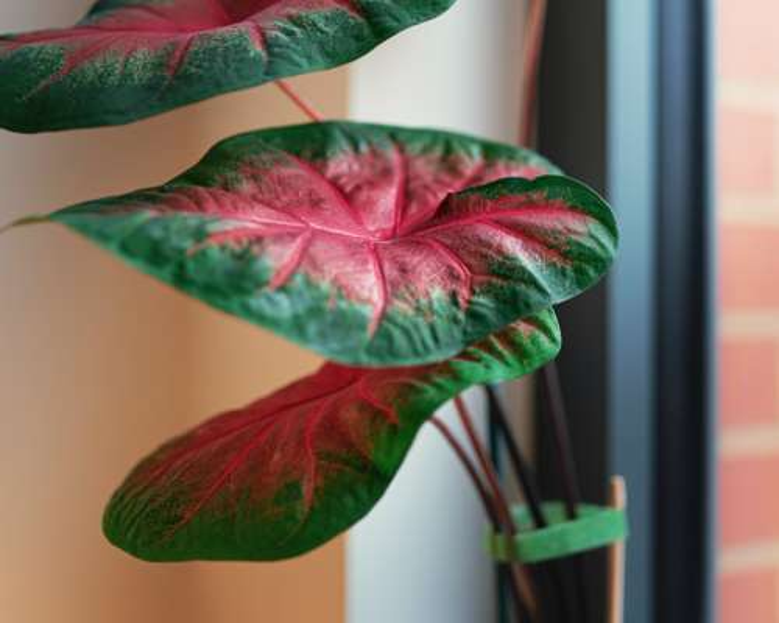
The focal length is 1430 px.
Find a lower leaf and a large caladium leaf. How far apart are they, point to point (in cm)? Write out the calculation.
Lower leaf: pixel (303, 457), depth ≈ 56.4 cm
Large caladium leaf: pixel (363, 235), depth ≈ 57.6 cm
Difference in the image plane ≈ 9.1 cm
Depth difference = 57.6 − 56.4 = 1.2 cm
Straight-line distance = √(difference in the image plane² + depth difference²) = √(9.1² + 1.2²) = 9.2 cm
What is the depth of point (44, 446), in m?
0.80
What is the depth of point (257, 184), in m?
0.58
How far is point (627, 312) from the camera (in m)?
0.84
